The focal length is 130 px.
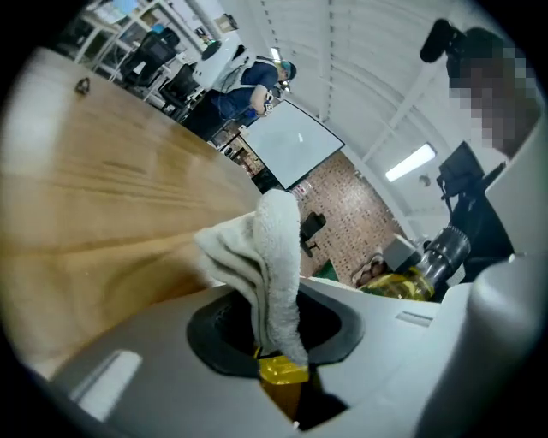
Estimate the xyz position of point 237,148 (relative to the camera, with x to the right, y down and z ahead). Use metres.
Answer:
(-1.031, -1.947, 3.317)

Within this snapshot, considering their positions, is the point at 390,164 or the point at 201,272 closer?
the point at 201,272

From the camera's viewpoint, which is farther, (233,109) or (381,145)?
(381,145)

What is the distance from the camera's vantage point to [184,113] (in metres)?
1.809

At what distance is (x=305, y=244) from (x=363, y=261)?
143.9 cm

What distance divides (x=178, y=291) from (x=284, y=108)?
7.209ft

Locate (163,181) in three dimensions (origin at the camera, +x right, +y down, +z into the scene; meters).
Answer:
(-0.164, -0.053, 0.153)

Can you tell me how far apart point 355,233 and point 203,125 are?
126.23 inches

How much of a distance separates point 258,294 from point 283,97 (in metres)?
5.015

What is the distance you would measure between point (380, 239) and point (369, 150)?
1980 millimetres

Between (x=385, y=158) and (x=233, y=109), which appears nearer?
(x=233, y=109)

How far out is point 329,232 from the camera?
9.188 feet

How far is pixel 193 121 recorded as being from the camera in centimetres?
81.6

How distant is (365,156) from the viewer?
2427 mm

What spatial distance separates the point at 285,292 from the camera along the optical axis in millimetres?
77

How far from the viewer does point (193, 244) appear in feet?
0.478

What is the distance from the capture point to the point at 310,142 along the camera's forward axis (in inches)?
54.93

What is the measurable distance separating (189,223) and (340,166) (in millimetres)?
3342

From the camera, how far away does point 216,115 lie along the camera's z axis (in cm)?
81.2

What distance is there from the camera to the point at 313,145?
1.380 metres

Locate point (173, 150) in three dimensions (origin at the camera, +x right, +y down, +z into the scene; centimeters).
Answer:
(-21.2, -14.2, 21.3)

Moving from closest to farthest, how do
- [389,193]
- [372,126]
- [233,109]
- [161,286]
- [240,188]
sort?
[161,286]
[240,188]
[233,109]
[372,126]
[389,193]

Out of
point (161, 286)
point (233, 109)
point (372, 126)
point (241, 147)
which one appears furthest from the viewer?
point (241, 147)
